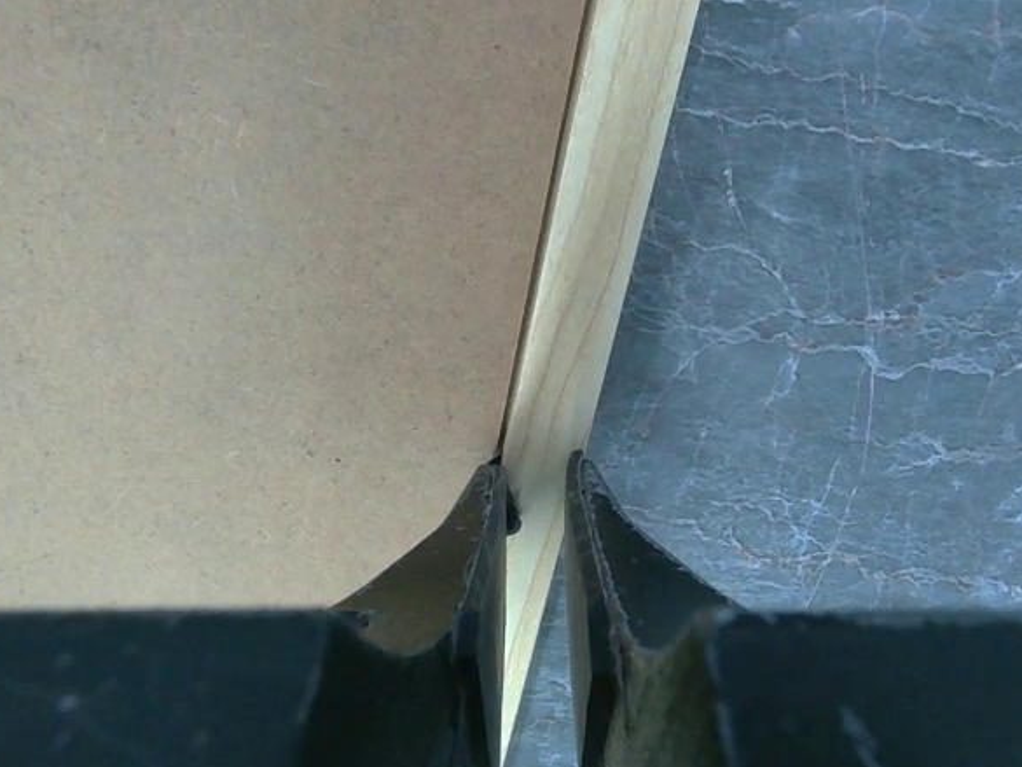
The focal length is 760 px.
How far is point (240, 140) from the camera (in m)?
0.125
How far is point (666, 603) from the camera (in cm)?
7.8
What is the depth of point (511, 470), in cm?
15.4
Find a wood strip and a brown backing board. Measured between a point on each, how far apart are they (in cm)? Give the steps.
Wood strip: pixel (645, 2), depth ≈ 11.8 cm
Brown backing board: pixel (182, 179), depth ≈ 12.8 cm
Offset in the image plane ≈ 8.1 cm
Depth offset = 12.8 - 11.8 = 1.0 cm
Total distance = sqrt(offset in the image plane^2 + depth offset^2) = sqrt(8.1^2 + 1.0^2) = 8.2 cm
